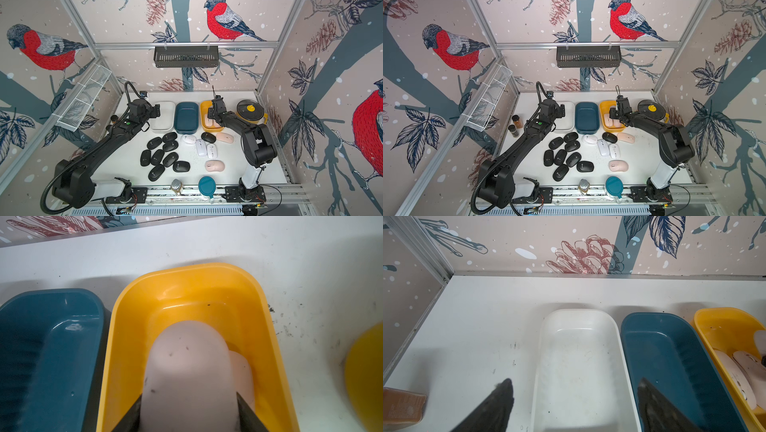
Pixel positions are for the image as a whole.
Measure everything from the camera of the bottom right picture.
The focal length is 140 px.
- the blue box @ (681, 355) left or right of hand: right
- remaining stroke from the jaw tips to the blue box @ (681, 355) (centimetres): 18.5
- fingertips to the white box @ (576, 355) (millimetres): 241
